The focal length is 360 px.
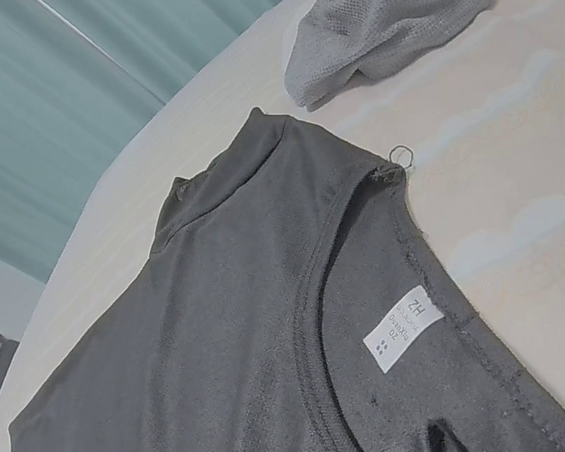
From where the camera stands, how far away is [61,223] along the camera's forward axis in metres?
2.057

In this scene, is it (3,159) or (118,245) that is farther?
(3,159)

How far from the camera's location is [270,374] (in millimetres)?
156

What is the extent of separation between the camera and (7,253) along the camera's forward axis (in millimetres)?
2208

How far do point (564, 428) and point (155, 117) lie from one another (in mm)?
1368

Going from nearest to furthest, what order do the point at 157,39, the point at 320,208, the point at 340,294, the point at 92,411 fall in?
the point at 340,294
the point at 320,208
the point at 92,411
the point at 157,39

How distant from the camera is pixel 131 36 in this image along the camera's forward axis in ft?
4.581

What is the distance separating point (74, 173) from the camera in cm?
182.6

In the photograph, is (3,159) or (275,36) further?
(3,159)

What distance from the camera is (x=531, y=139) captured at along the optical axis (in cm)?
14.7

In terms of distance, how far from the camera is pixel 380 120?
23.7cm

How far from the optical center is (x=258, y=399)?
0.497 feet

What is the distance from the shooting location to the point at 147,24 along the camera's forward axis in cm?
136.7

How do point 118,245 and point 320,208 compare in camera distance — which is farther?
point 118,245

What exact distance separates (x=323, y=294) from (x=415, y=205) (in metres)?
0.062

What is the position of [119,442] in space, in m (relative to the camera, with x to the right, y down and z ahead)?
(-0.118, 0.142, 0.210)

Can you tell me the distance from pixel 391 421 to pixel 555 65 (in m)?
0.199

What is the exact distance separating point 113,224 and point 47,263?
2.131 m

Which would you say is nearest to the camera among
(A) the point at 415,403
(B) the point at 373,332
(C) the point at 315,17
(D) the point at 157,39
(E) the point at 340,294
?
(A) the point at 415,403

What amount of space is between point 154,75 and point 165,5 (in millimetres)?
287

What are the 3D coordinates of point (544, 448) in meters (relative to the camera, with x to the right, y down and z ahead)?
(0.073, 0.057, 0.071)

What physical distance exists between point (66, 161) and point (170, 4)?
947mm

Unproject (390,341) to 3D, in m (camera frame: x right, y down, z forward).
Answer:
(0.041, 0.042, 0.127)
